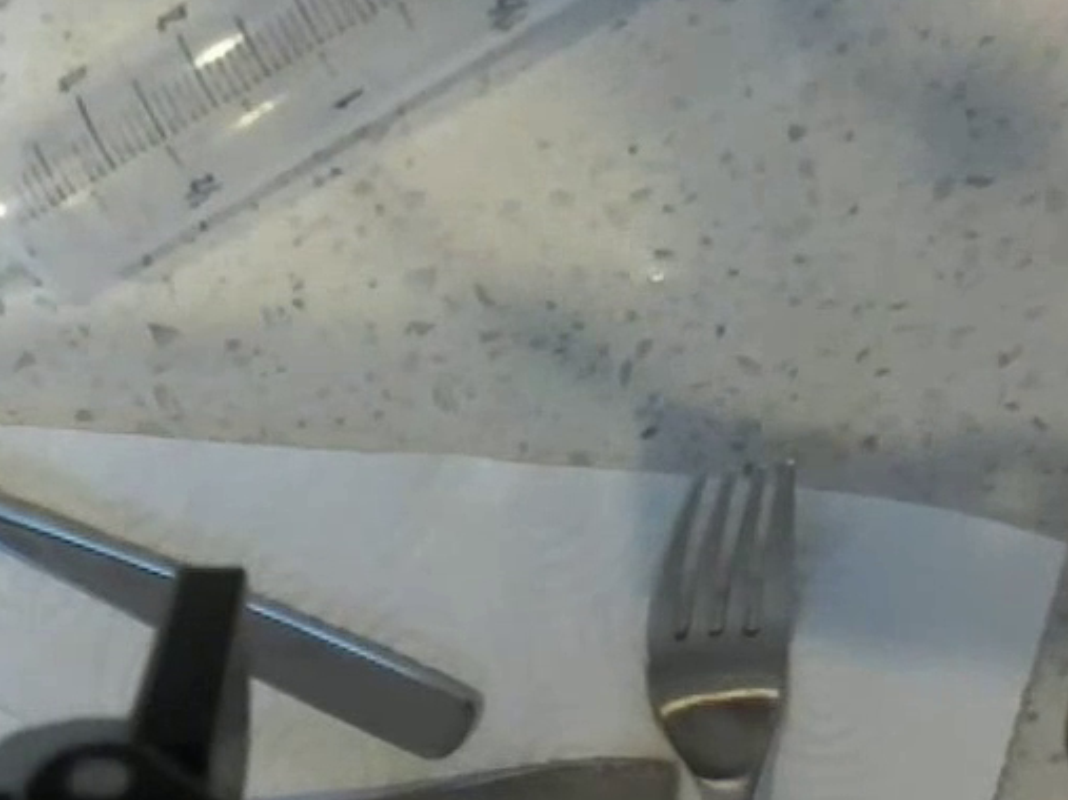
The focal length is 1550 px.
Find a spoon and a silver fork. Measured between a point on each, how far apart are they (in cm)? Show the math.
Spoon: pixel (599, 796), depth ≈ 28.7 cm
Silver fork: pixel (729, 590), depth ≈ 27.6 cm
Offset in the image plane ≈ 4.5 cm
Depth offset = 28.7 - 27.6 = 1.1 cm
Distance = sqrt(offset in the image plane^2 + depth offset^2) = sqrt(4.5^2 + 1.1^2) = 4.6 cm
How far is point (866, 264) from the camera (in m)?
0.26
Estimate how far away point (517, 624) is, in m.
0.28
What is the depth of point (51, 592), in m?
0.28
